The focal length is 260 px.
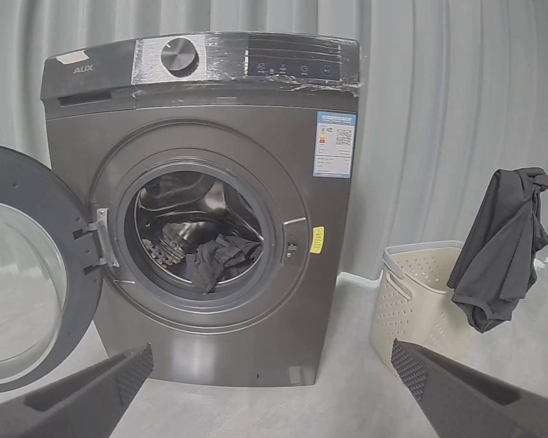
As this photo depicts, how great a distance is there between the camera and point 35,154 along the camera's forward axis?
831 millimetres

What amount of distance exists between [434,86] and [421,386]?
3.853 ft

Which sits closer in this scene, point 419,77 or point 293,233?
point 293,233

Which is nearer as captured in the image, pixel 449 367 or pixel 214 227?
pixel 449 367

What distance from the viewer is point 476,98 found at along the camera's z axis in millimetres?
875

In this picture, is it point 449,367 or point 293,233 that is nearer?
point 449,367

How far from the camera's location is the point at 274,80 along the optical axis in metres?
0.371

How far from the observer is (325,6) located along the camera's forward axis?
802 millimetres

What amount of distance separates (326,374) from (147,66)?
895 mm

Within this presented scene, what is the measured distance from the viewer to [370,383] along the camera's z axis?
2.206 ft

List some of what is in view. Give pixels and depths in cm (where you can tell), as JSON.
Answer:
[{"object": "basket", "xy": [419, 300], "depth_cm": 59.1}, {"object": "hanging garment", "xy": [497, 250]}]

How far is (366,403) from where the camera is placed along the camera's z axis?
605mm

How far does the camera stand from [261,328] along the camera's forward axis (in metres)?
0.559

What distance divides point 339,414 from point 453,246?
2.275 ft

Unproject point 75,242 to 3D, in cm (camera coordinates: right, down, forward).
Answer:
(-36.9, 4.4, 40.0)

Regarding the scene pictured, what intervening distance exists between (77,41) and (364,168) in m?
1.294

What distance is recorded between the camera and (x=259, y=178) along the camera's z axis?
0.450 metres

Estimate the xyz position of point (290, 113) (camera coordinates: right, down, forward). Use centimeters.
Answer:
(2.8, -17.3, 39.9)
